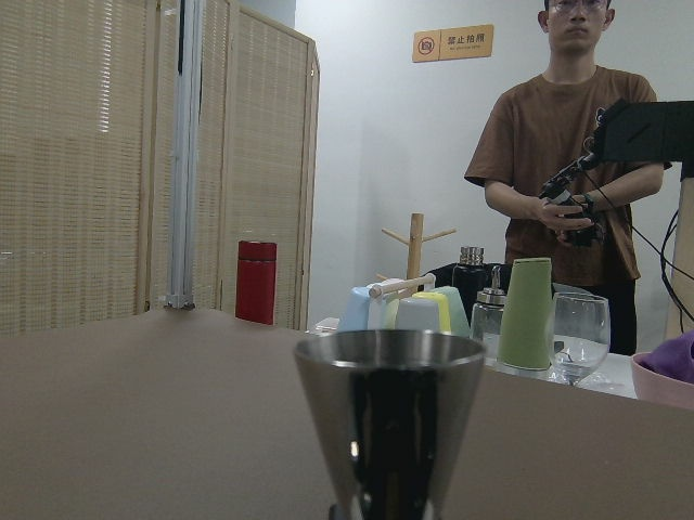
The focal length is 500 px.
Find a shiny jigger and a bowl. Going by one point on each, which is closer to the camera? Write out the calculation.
Shiny jigger: at (392, 392), depth ≈ 17.7 cm
Bowl: at (658, 389), depth ≈ 65.9 cm
Depths: 17.7 < 65.9
Answer: shiny jigger
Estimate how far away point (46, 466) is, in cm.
33.0
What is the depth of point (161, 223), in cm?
134.8
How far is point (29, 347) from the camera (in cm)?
58.2
